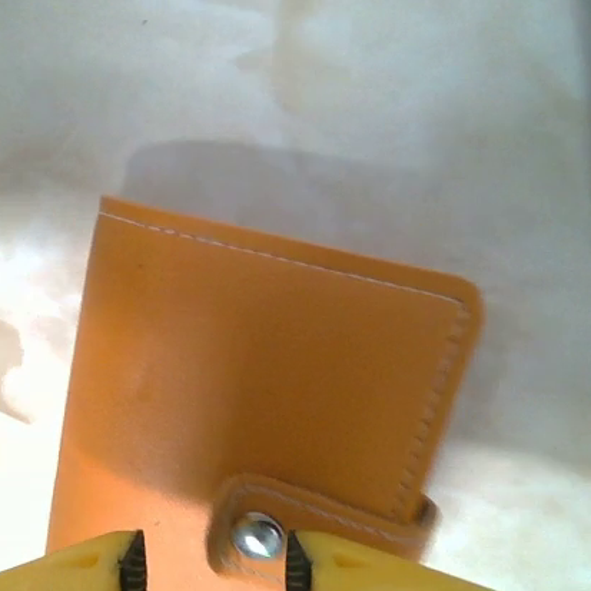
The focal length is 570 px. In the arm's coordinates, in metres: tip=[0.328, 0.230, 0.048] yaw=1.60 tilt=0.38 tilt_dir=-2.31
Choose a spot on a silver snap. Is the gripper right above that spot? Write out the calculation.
Silver snap: pixel (258, 537)
Going straight down, the gripper lands at: (230, 533)
Error right in the picture ≈ 0.005 m
Error up in the picture ≈ 0.000 m
Picture right, in the arm's axes = (cos(yaw), sin(yaw)) = (cos(1.60), sin(1.60)) = (-0.029, 1.000)
Picture up, in the arm's axes = (-sin(yaw), cos(yaw)) = (-1.000, -0.029)
Move = error right · picture right + error up · picture up = 0.005 · (-0.029, 1.000) + 0.000 · (-1.000, -0.029) = (0.000, 0.005) m
Goal = tip + move = (0.328, 0.230) + (0.000, 0.005) = (0.328, 0.235) m
Distance to move = √(0.000² + 0.005²) = 0.005 m
Lined up (within 0.02 m)? 0.005 < 0.02, so yes
